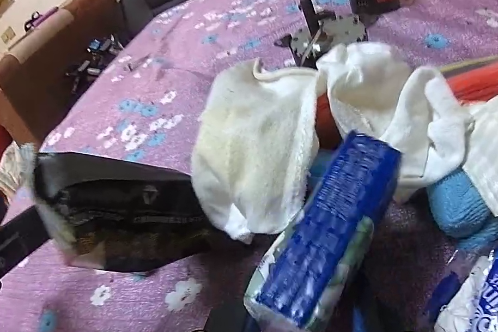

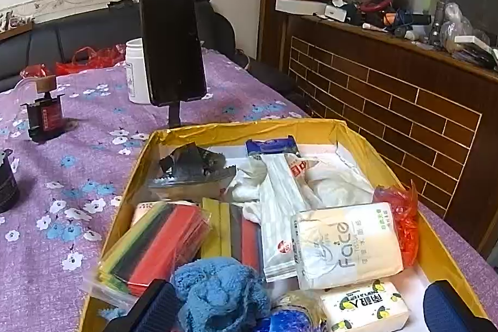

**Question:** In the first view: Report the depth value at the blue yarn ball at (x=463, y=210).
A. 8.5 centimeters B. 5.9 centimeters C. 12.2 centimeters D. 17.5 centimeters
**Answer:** C.

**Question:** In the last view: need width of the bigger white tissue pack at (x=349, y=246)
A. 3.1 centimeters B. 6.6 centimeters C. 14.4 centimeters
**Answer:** B.

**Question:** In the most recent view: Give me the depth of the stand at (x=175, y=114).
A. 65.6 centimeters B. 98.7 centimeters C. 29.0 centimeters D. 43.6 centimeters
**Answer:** D.

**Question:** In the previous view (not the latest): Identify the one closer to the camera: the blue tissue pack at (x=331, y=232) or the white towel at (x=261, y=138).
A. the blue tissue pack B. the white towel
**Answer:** A.

